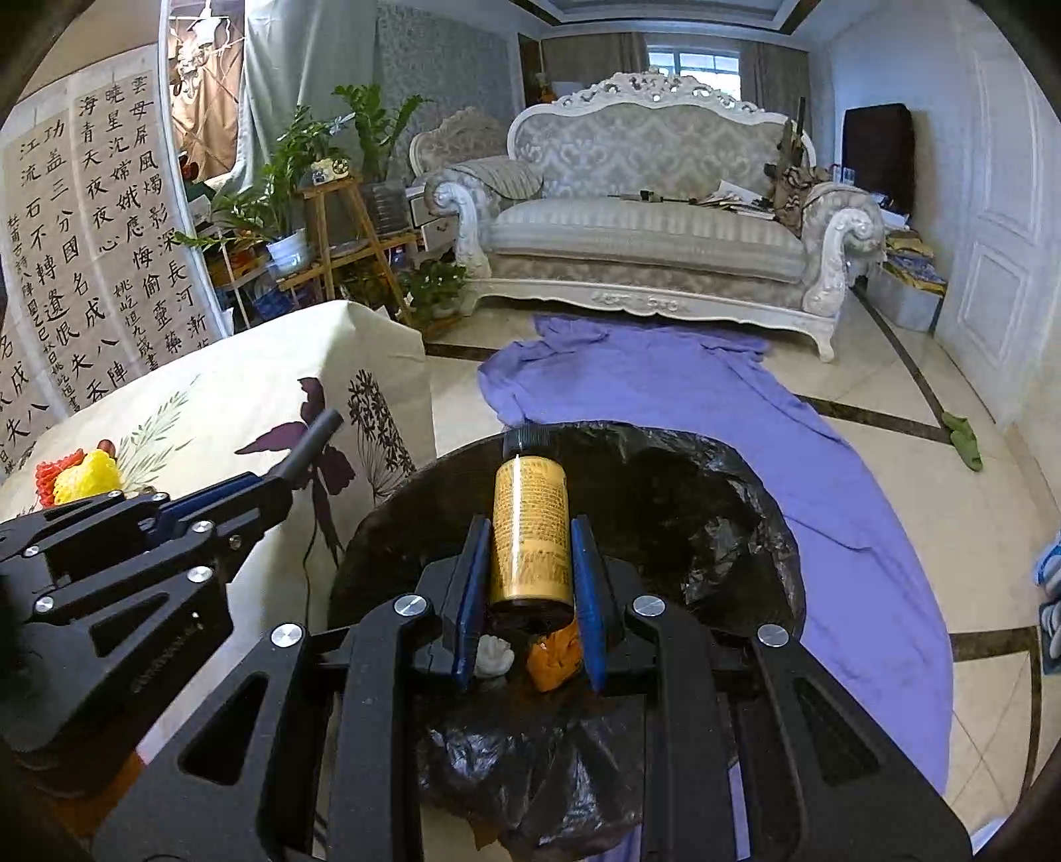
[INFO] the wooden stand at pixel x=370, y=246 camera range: 129 cm
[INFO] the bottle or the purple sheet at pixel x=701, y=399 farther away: the purple sheet
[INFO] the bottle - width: 2 cm
